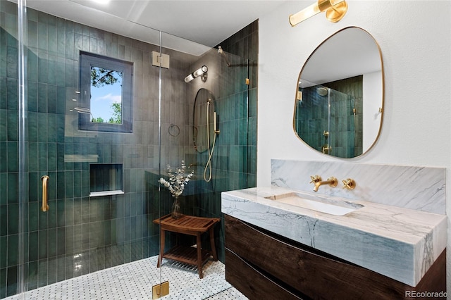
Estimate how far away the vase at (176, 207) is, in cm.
204.1
